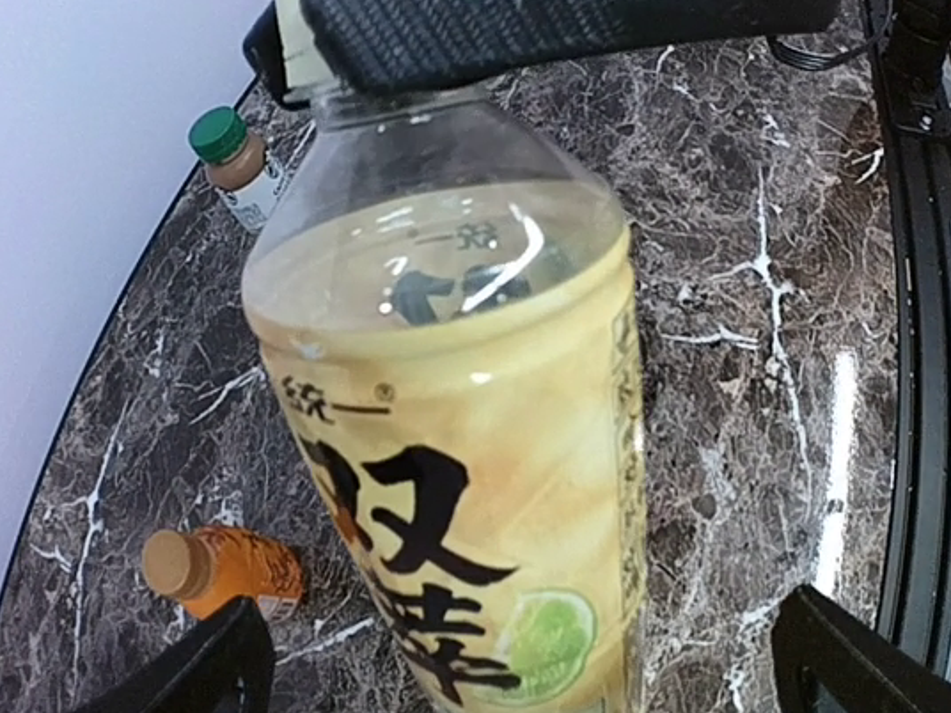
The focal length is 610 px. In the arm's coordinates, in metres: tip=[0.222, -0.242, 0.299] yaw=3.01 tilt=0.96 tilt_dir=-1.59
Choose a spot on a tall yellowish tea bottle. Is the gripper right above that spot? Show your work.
Tall yellowish tea bottle: at (440, 313)
Where the gripper would land: (525, 632)
Gap right in the picture ≈ -0.003 m
Gap up in the picture ≈ 0.036 m
Picture right, in the arm's axes = (cos(yaw), sin(yaw)) = (cos(3.01), sin(3.01)) = (-0.991, 0.131)
Picture up, in the arm's axes = (-sin(yaw), cos(yaw)) = (-0.131, -0.991)
Move = gap right · picture right + gap up · picture up = -0.003 · (-0.991, 0.131) + 0.036 · (-0.131, -0.991) = (-0.002, -0.036) m
Goal = tip + move = (0.222, -0.242) + (-0.002, -0.036) = (0.220, -0.278) m
Distance to move = √((-0.002)² + (-0.036)²) = 0.036 m
Lined up (within 0.02 m)? 0.036 ≥ 0.02, so no
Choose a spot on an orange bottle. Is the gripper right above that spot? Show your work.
Orange bottle: at (208, 566)
Where the gripper would land: (525, 632)
Gap right in the picture ≈ -0.208 m
Gap up in the picture ≈ 0.026 m
Picture right, in the arm's axes = (cos(yaw), sin(yaw)) = (cos(3.01), sin(3.01)) = (-0.991, 0.131)
Picture up, in the arm's axes = (-sin(yaw), cos(yaw)) = (-0.131, -0.991)
Move = gap right · picture right + gap up · picture up = -0.208 · (-0.991, 0.131) + 0.026 · (-0.131, -0.991) = (0.203, -0.053) m
Goal = tip + move = (0.222, -0.242) + (0.203, -0.053) = (0.425, -0.295) m
Distance to move = √(0.203² + (-0.053)²) = 0.210 m
Lined up (within 0.02 m)? 0.210 ≥ 0.02, so no
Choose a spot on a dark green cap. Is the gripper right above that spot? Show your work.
Dark green cap: at (219, 132)
Where the gripper would land: (525, 632)
Gap right in the picture ≈ -0.221 m
Gap up in the picture ≈ 0.293 m
Picture right, in the arm's axes = (cos(yaw), sin(yaw)) = (cos(3.01), sin(3.01)) = (-0.991, 0.131)
Picture up, in the arm's axes = (-sin(yaw), cos(yaw)) = (-0.131, -0.991)
Move = gap right · picture right + gap up · picture up = -0.221 · (-0.991, 0.131) + 0.293 · (-0.131, -0.991) = (0.181, -0.319) m
Goal = tip + move = (0.222, -0.242) + (0.181, -0.319) = (0.403, -0.561) m
Distance to move = √(0.181² + (-0.319)²) = 0.367 m
Lined up (within 0.02 m)? 0.367 ≥ 0.02, so no
